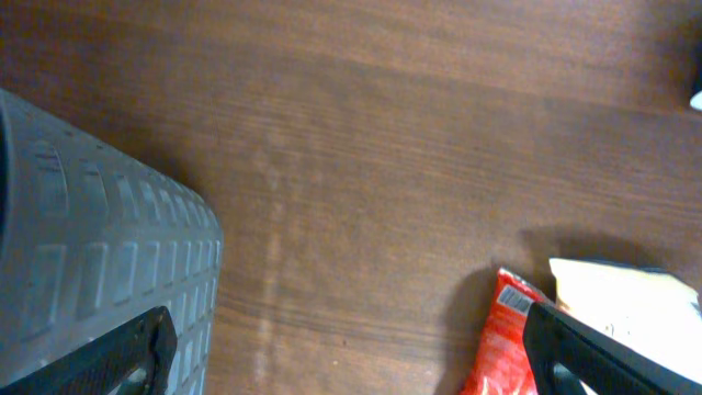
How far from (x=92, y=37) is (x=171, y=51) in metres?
0.09

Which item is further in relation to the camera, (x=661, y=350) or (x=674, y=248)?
(x=674, y=248)

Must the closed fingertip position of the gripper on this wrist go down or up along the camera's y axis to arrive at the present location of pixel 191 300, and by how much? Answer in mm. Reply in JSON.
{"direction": "down", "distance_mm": 42}

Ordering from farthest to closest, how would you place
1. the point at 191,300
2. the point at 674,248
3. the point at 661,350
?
the point at 674,248, the point at 661,350, the point at 191,300

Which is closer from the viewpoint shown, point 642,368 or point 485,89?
point 642,368

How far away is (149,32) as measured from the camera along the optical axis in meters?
0.37

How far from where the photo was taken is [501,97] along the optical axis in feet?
1.18

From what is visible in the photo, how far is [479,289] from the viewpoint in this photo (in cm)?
34.2

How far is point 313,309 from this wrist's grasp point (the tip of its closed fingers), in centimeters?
26.1

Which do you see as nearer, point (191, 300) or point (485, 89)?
point (191, 300)

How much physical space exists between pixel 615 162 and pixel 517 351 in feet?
0.69

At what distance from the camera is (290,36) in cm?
37.1

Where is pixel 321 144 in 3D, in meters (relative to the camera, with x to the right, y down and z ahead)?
(-0.031, -0.054, 0.359)

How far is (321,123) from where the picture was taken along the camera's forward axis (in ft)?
1.18

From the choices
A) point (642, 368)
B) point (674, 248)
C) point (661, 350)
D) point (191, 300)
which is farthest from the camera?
point (674, 248)

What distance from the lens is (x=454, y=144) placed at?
35.6 centimetres

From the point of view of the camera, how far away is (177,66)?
37.0 centimetres

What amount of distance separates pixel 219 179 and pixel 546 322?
330mm

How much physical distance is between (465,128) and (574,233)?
14.7 cm

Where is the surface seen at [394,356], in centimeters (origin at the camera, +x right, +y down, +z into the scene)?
(3.9, 15.0, 33.7)

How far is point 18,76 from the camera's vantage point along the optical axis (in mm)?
371

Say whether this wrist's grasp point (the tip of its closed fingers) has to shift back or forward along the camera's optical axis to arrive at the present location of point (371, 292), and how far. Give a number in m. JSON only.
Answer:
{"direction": "forward", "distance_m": 0.248}

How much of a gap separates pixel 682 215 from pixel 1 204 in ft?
1.60

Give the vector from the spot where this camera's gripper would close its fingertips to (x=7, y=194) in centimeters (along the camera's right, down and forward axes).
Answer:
(-9.8, -3.5, 0.6)

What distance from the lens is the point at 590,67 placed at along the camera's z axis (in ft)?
1.19

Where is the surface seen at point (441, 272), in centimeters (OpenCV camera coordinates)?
(8.5, 7.2, 34.4)

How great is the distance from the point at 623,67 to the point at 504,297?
0.27 metres
